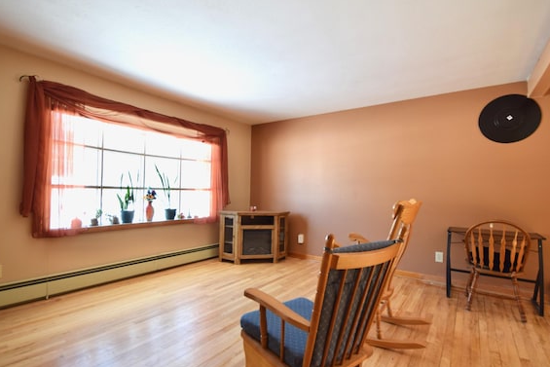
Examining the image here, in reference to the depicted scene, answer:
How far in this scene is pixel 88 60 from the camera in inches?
101

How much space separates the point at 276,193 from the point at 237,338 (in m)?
2.94

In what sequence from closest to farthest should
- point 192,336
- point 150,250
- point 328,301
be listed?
point 328,301
point 192,336
point 150,250

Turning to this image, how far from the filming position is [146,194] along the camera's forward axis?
11.3 ft

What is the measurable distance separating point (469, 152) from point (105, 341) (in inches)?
156

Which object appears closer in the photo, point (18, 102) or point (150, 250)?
point (18, 102)

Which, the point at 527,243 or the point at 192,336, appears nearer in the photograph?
the point at 192,336

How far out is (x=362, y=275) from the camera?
1040mm

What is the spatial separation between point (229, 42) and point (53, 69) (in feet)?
5.92

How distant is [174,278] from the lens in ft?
10.4

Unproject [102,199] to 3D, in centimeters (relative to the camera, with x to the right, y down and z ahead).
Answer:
(-198, 18, 304)

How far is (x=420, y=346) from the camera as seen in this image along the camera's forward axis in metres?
1.78

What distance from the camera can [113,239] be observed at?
3.04 m

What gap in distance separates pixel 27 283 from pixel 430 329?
352 centimetres

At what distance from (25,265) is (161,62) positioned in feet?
7.41

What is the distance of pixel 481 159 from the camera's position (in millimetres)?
3126

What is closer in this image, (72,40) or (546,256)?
(72,40)

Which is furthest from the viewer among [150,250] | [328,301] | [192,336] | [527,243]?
[150,250]

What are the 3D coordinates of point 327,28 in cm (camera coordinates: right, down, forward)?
(39, -115, 205)

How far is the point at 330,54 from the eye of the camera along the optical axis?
2417 millimetres

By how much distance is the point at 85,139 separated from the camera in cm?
281

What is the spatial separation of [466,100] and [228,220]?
3439 mm

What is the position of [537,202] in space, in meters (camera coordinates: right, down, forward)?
(2.75, 0.21, 2.87)
